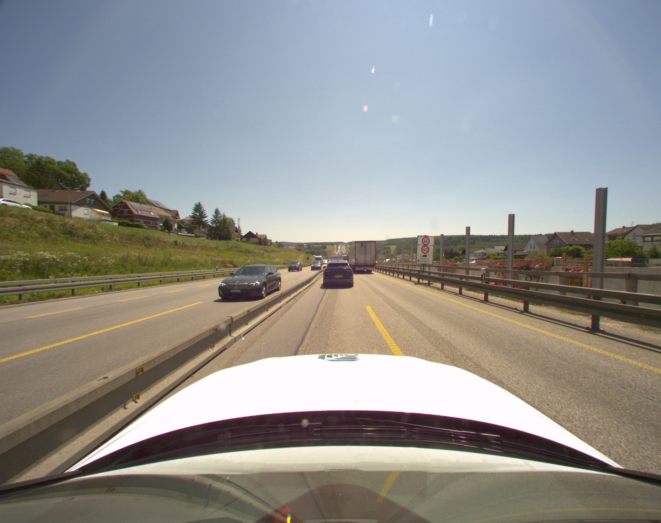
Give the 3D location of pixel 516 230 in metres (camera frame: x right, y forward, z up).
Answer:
(10.66, 14.56, 1.71)

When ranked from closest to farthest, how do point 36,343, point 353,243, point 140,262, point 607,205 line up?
point 36,343 → point 607,205 → point 140,262 → point 353,243

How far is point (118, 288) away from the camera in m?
14.7

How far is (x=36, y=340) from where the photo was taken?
16.8 feet

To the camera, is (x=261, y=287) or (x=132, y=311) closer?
(x=132, y=311)

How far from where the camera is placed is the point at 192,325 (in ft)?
19.9

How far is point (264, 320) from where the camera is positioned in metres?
6.56

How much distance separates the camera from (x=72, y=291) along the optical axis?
12.3 metres

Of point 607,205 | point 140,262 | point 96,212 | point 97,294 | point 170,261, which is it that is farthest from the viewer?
point 96,212

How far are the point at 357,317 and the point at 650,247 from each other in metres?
107

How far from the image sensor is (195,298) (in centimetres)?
1089

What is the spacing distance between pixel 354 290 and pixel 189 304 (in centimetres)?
734

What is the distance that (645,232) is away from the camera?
73565 millimetres

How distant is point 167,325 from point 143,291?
10797mm

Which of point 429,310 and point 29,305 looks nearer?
point 429,310

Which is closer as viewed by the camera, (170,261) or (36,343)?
(36,343)

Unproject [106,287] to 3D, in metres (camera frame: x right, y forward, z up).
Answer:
(-12.98, 14.05, -1.52)

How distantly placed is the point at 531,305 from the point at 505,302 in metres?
0.72

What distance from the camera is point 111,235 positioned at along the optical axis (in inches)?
1676

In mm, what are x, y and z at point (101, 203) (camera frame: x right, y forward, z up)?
(-62541, 66330, 14875)

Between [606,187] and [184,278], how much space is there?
2945 cm

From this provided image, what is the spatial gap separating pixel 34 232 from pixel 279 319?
41757 millimetres

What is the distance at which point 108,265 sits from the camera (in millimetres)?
19221
